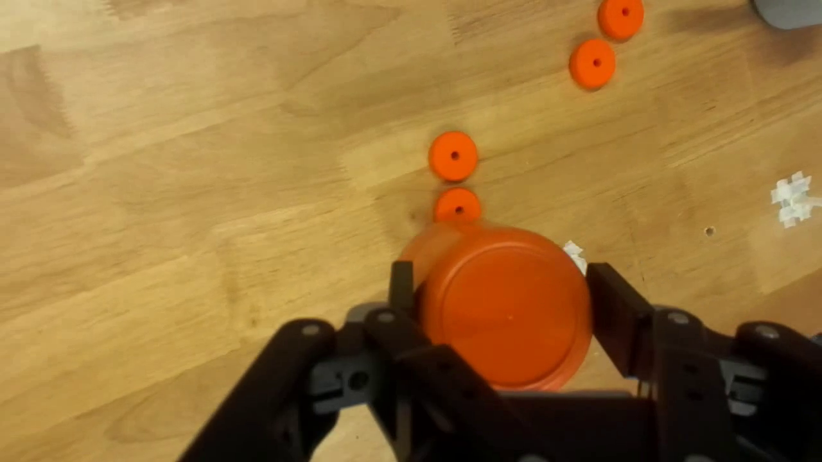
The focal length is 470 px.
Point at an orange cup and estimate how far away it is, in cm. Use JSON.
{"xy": [501, 286], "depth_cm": 15.0}
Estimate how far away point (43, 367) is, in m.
0.314
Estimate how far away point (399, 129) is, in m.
0.353
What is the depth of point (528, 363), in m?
0.149
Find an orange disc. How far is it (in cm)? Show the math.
Position in the image: (452, 153)
Edges: (453, 131), (453, 181)
Size in pixels = 181 − 131 = 50 px
Physical size ≈ 3.7 cm
Distance = focal length × physical size / size in pixels = 470 × 3.7 / 50 = 34.8 cm
